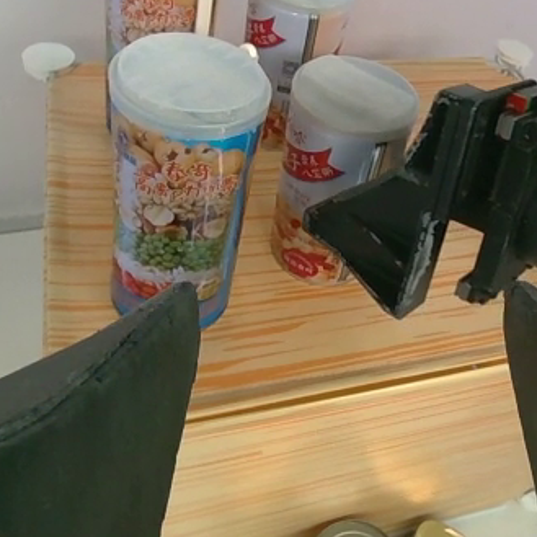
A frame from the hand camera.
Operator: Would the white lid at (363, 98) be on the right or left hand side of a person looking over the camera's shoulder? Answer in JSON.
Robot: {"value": "right"}
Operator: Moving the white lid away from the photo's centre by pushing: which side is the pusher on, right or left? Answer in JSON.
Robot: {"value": "left"}
